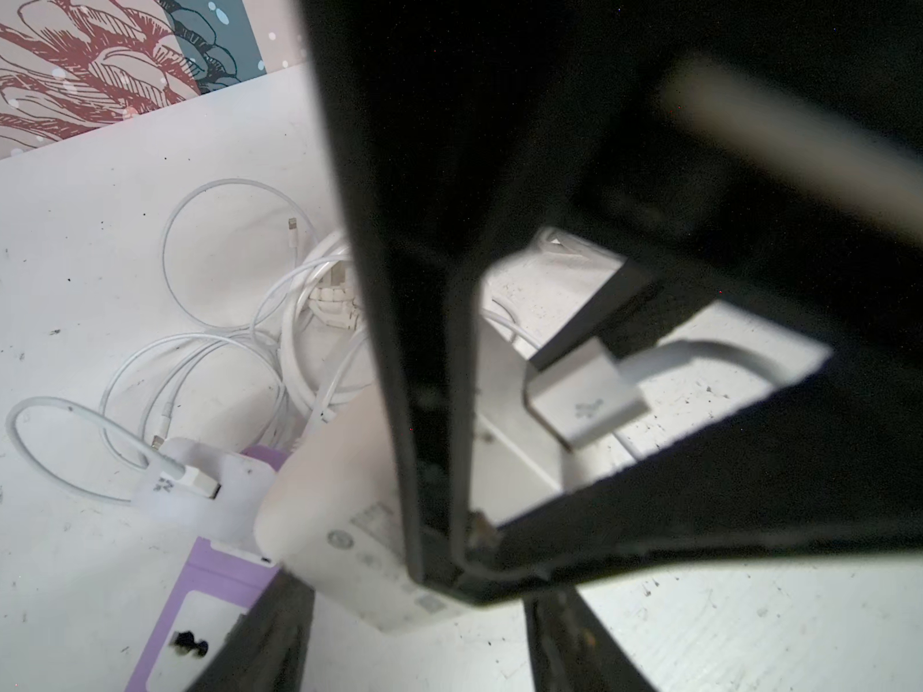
The side of the image the USB plug @ (585, 395) must move toward to reach the white charger block @ (342, 540) is the left.
Vertical direction of the USB plug @ (585, 395) from the white charger block @ (342, 540) in the frame: up
